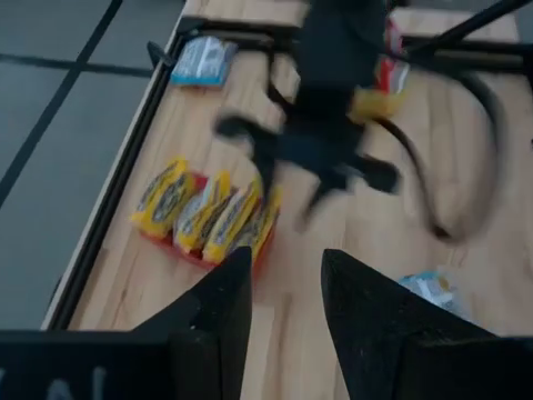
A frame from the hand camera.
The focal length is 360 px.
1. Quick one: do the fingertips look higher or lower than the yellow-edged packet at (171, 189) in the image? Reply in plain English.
In the image, the fingertips appear lower than the yellow-edged packet at (171, 189).
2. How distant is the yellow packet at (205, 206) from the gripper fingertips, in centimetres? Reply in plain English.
Straight-line range from the fingertips to the yellow packet at (205, 206): 38.5 centimeters.
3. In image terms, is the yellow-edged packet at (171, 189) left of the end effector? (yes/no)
yes
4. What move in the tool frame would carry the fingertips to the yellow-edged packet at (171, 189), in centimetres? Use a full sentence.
In the end effector's frame, the offset from the fingertips to the yellow-edged packet at (171, 189) is 13.1 centimeters to the left, 9.4 centimeters down and 37.1 centimeters forward.
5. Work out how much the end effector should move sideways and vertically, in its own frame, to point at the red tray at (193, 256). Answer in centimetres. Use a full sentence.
In the gripper's own frame, pointing the fingers straight at the red tray at (193, 256) calls for a shift of 10.3 centimeters to the left and 18.8 centimeters down.
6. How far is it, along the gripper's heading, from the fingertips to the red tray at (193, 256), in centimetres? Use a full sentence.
In the gripper's forward direction, the gap from the tips to the red tray at (193, 256) measures 35.5 centimeters.
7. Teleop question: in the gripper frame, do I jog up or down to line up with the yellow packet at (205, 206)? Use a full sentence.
To aim directly at the yellow packet at (205, 206), the end effector must shift, in its own frame, down.
